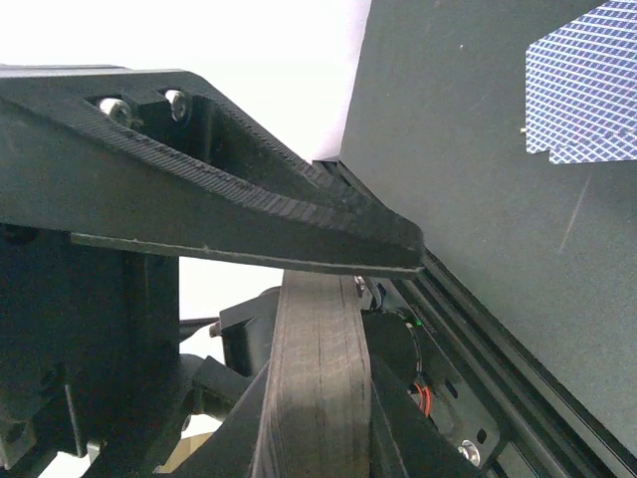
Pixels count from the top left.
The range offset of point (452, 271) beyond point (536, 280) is 67 millimeters.
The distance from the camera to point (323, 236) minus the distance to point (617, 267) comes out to -105 millimeters.
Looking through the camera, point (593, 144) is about 187 millimeters away.
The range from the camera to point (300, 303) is 96 millimeters.
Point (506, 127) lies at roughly 237 millimeters from the camera.
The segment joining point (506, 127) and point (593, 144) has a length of 58 millimeters.
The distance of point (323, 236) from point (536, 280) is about 193 millimeters.
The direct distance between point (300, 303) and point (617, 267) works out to 165 millimeters.
